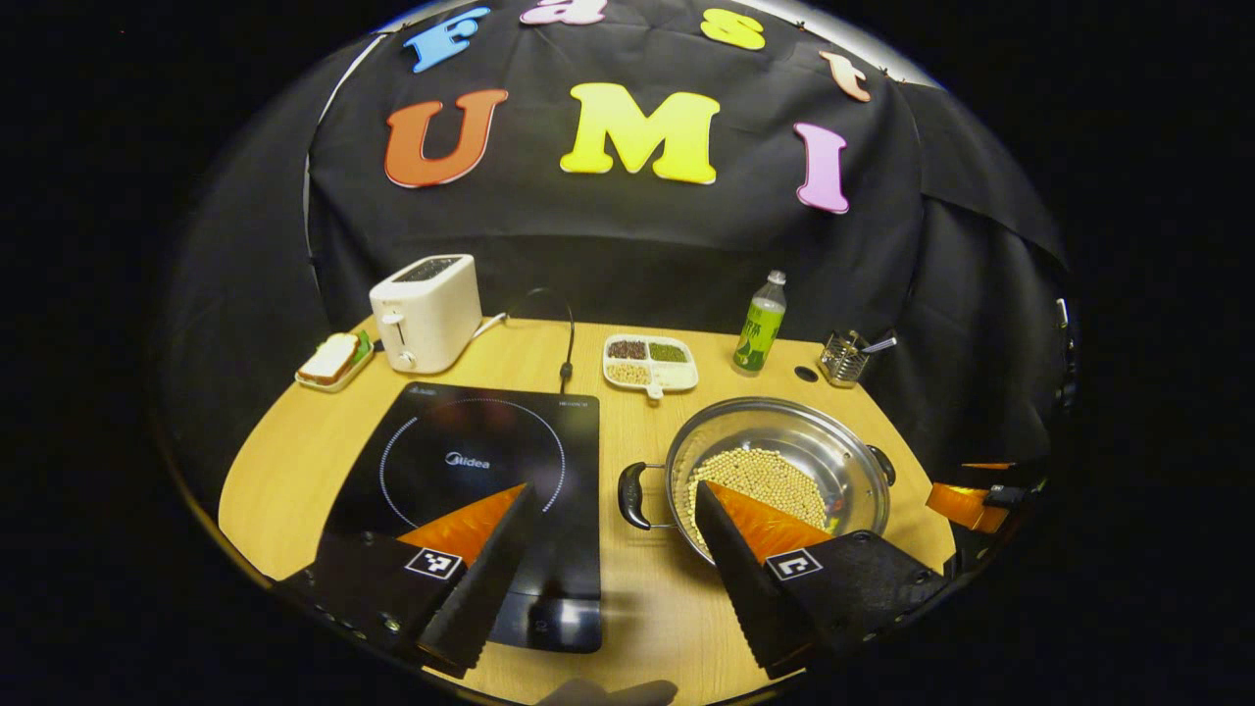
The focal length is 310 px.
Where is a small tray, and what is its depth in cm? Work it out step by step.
Position in the image: (673, 376)
Edges: (603, 364), (697, 370)
Span in the image = √((697 - 603)² + (370 - 364)²) = 94 px
True span ≈ 15.3 cm
Distance from the camera = focal length × true span / span in the image = 310 × 15.3 / 94 = 50.5 cm
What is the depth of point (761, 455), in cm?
33.5
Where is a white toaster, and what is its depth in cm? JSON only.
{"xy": [425, 302], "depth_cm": 37.1}
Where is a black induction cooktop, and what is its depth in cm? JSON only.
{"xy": [464, 442], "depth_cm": 28.1}
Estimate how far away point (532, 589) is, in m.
0.159
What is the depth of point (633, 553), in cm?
23.7
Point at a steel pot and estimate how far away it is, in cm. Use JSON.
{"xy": [742, 423], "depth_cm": 34.7}
